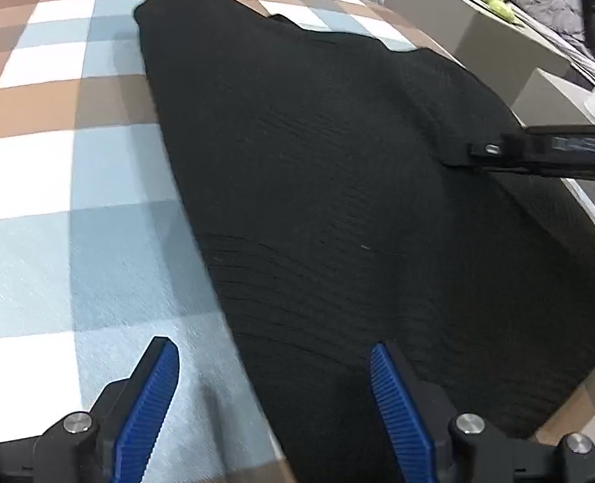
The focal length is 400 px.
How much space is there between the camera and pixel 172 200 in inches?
8.02

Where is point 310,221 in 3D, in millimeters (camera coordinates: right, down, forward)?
(6, -8, 162)

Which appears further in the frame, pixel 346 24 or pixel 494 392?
pixel 346 24

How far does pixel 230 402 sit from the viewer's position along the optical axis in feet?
0.484

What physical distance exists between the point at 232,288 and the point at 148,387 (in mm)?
63

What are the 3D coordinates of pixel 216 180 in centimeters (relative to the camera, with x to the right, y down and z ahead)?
(-3.5, -2.7, 16.8)

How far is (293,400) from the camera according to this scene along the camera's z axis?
5.26 inches

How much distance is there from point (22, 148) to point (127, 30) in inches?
7.56

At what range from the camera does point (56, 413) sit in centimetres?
12.1

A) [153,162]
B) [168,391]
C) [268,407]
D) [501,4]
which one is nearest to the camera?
[168,391]

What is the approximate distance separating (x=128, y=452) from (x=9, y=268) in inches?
5.19

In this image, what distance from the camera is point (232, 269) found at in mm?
149

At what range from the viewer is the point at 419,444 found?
0.233 ft

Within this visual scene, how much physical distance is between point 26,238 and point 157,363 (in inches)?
4.65

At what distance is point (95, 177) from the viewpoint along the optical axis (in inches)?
7.76

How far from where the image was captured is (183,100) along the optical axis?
8.67 inches

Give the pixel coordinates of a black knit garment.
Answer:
[348,174]

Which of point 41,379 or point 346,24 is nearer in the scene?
point 41,379
